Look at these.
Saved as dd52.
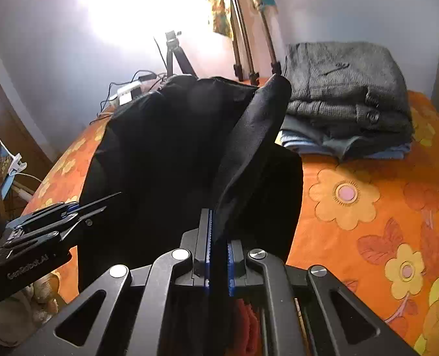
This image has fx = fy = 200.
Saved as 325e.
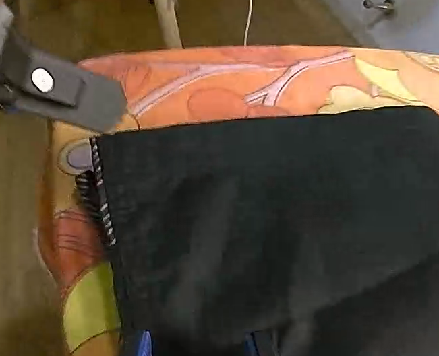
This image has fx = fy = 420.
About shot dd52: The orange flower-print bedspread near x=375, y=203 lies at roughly 8.2 inches from the camera.
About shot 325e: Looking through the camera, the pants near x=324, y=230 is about 6.9 inches away.
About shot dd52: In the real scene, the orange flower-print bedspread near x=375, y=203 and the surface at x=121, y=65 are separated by 32.2 inches, point to point.
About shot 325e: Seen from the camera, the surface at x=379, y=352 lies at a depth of 5.5 inches.
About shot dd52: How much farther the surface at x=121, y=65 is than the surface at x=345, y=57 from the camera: 12.7 inches.
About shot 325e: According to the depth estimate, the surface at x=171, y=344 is 5.1 inches from the camera.
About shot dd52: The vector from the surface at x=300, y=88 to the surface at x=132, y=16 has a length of 21.9 inches.
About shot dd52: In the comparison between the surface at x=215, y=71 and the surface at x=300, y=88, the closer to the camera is the surface at x=300, y=88.
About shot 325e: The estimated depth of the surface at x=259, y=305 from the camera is 5.7 inches.
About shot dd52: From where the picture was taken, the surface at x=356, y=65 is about 9.2 inches away.
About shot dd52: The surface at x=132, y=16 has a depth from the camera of 16.8 inches.
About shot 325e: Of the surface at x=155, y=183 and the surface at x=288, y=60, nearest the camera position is the surface at x=155, y=183.
